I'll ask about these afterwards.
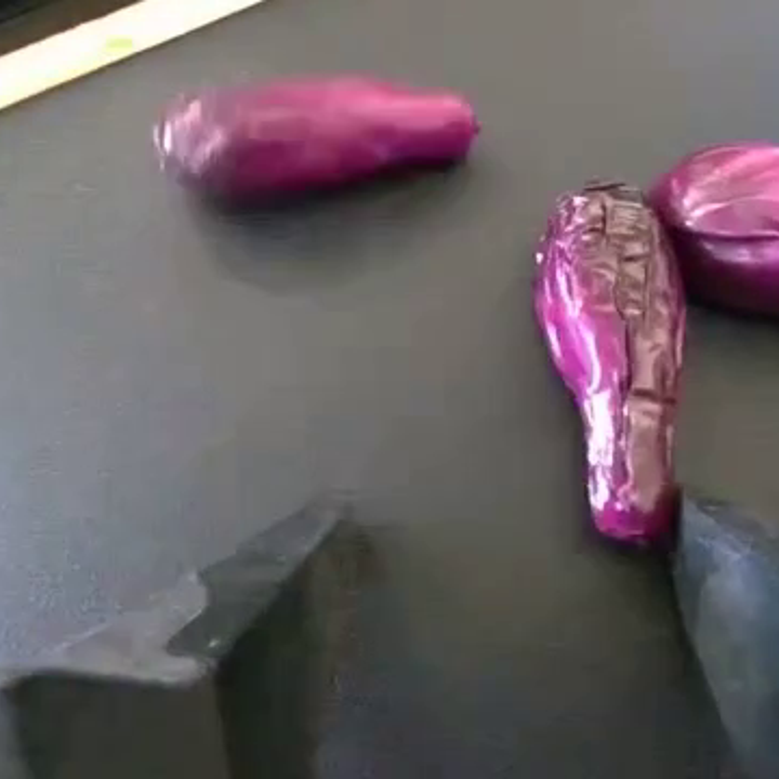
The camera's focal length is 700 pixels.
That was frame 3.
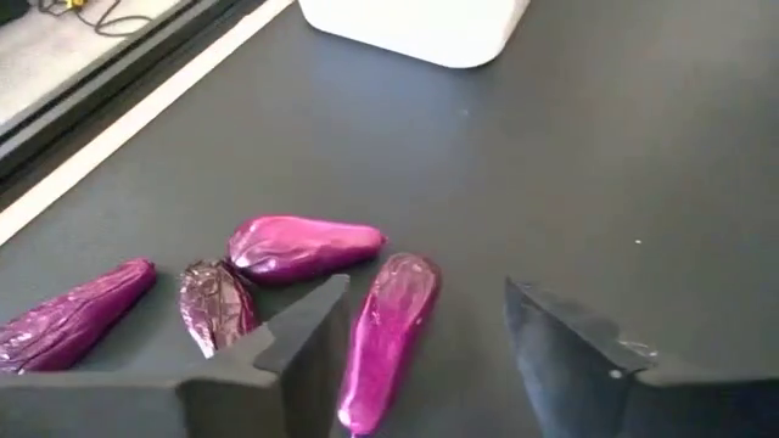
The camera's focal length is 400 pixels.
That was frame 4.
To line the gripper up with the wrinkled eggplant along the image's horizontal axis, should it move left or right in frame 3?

right

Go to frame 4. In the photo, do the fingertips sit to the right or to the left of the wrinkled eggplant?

right

